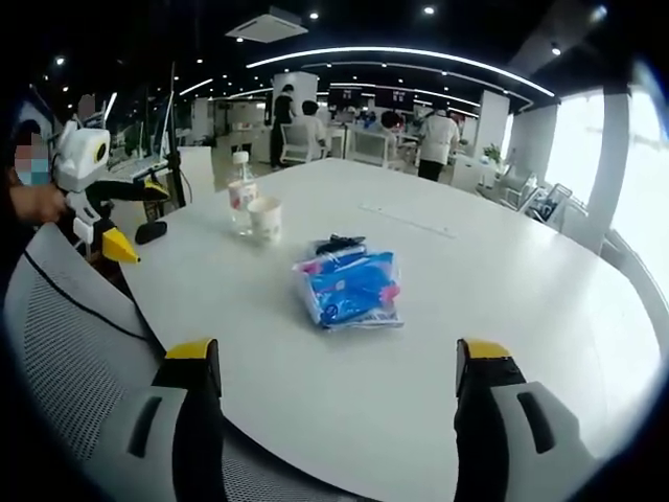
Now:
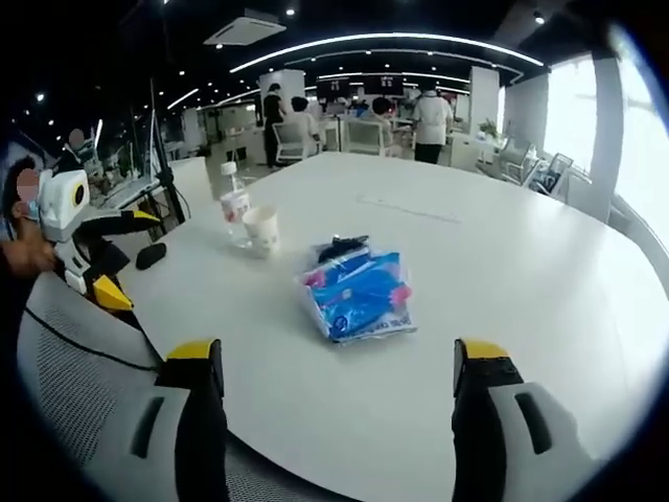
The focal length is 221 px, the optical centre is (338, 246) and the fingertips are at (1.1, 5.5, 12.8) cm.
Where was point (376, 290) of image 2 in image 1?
[368, 286]
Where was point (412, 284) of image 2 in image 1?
[401, 284]
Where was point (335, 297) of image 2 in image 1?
[329, 286]
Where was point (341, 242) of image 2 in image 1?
[338, 239]
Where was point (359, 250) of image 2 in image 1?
[355, 248]
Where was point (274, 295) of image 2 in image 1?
[271, 281]
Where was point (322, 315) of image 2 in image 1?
[316, 301]
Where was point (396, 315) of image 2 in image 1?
[384, 310]
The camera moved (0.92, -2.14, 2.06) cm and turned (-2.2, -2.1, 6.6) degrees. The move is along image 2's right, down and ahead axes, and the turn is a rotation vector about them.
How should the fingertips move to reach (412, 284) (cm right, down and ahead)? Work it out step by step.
In image 1: (401, 284)
Lens distortion: too large to triangulate
Depth by eye ≈ 33.8 cm
Right of the camera ≈ 11.9 cm
Down from the camera ≈ 6.1 cm
From the fingertips = (right, down, depth) - fingertips = (11.9, 6.1, 33.8) - (1.1, 5.5, 12.8) = (10.8, 0.6, 21.0) cm
Between the fingers? no
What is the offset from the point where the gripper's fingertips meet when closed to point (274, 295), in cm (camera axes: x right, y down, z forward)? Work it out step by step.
In image 1: (271, 281)
Lens distortion: small
Without the rotation = (271, 281) rotated by (2.2, 2.1, -6.6) degrees = (284, 279)
Parallax in y = 279 - 295 = -16 px
Pixels from centre = 279 - 246 = 33 px
Depth = (focal length · move down - pixels from centre · move ahead) / parallax = (221 · (-2.14) - 33 · 2.06) / (-16) = (-472.94 - 67.98) / (-16) = -540.92 / (-16) = 33.8 cm
Right of the camera ≈ -10.2 cm
Down from the camera ≈ 7.8 cm
From the fingertips = (right, down, depth) - fingertips = (-10.2, 7.8, 33.8) - (1.1, 5.5, 12.8) = (-11.3, 2.3, 21.0) cm
Between the fingers? no
